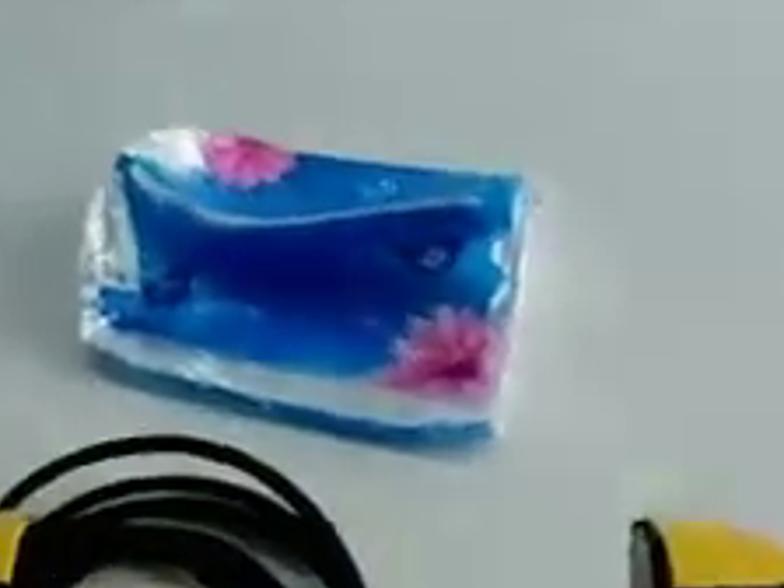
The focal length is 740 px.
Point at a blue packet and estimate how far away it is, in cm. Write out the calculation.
Location: (306, 288)
Endpoints: (80, 254), (513, 318)
Apparent size = √((513 - 80)² + (318 - 254)²) = 438 px
Physical size ≈ 13.5 cm
Depth = focal length × physical size / apparent size = 740 × 13.5 / 438 = 22.8 cm
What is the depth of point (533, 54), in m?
0.335
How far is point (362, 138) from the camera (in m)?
0.298
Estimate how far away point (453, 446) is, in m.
0.192
